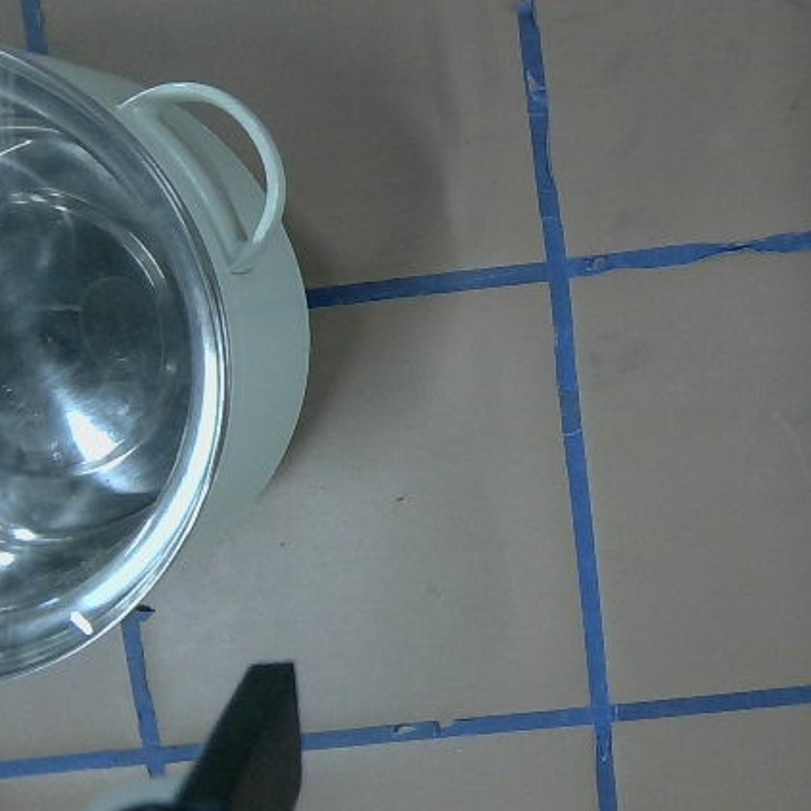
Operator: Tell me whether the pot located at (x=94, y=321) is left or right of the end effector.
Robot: left
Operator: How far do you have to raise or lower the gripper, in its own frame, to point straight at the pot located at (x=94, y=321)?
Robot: up: 45 millimetres
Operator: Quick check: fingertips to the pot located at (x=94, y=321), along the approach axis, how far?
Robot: approximately 264 millimetres
